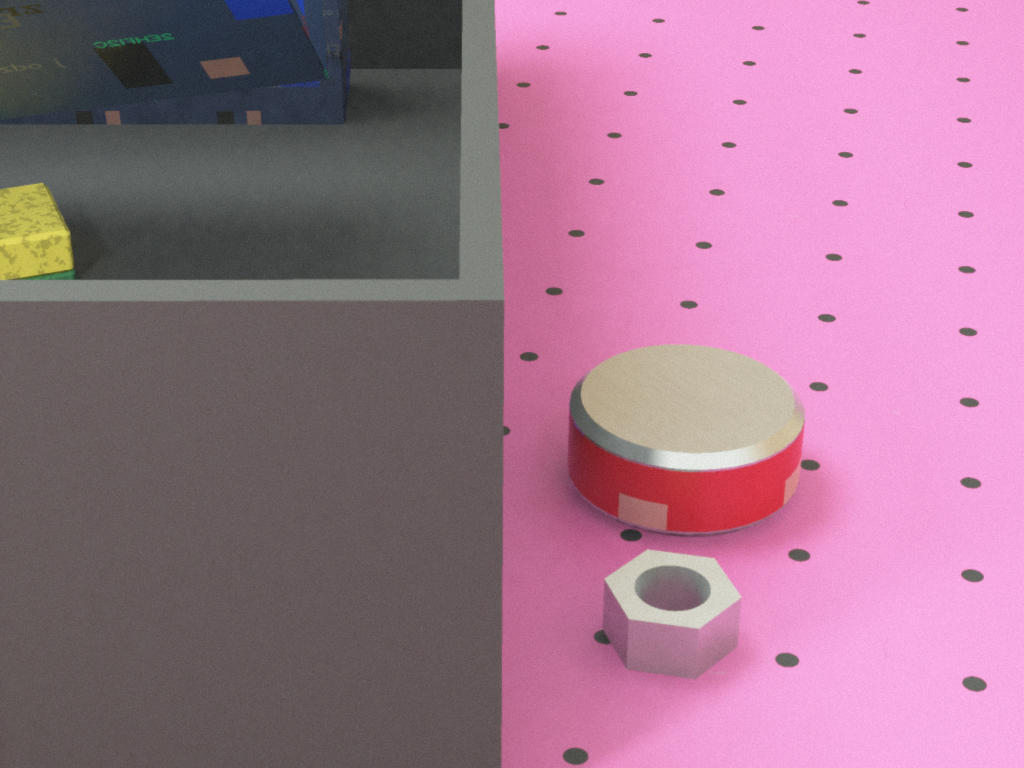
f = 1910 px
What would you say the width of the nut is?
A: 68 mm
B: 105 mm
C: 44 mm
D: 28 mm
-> C
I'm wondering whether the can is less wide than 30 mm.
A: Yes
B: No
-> B
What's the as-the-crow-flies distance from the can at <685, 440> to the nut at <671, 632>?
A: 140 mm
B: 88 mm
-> B
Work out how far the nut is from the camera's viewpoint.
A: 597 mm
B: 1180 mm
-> A
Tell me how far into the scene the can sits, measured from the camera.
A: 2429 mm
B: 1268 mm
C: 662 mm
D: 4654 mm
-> C
